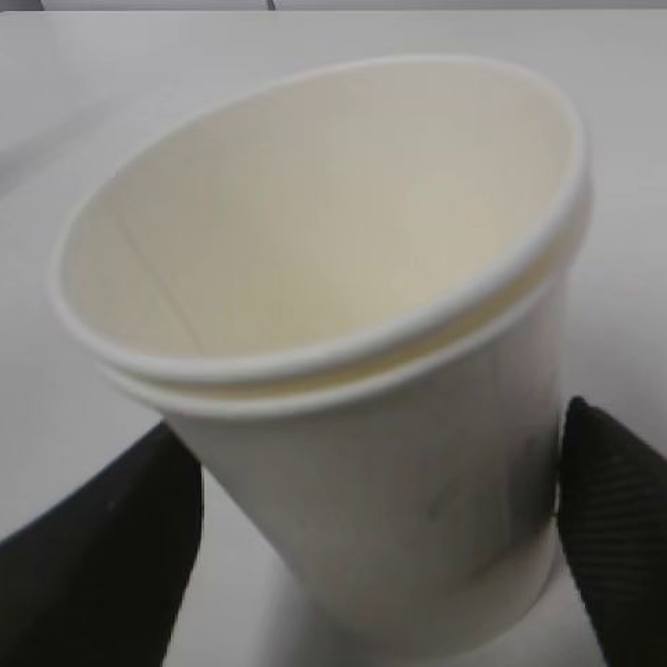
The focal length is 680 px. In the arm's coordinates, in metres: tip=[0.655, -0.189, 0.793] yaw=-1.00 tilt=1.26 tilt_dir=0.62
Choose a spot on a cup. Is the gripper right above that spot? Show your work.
Cup: pixel (356, 320)
Spot straight below the gripper: (405, 544)
Error right in the picture ~ -0.003 m
Error up in the picture ~ 0.029 m
Picture right, in the arm's axes = (cos(yaw), sin(yaw)) = (cos(-1.00), sin(-1.00)) = (0.540, -0.841)
Picture up, in the arm's axes = (-sin(yaw), cos(yaw)) = (0.841, 0.540)
Move = error right * picture right + error up * picture up = -0.003 * (0.540, -0.841) + 0.029 * (0.841, 0.540) = (0.023, 0.018) m
Goal = tip + move = (0.655, -0.189) + (0.023, 0.018) = (0.678, -0.171) m
Length of the move = sqrt(0.023**2 + 0.018**2) = 0.029 m
Lined up (within 0.02 m)? 0.029 >= 0.02, so no
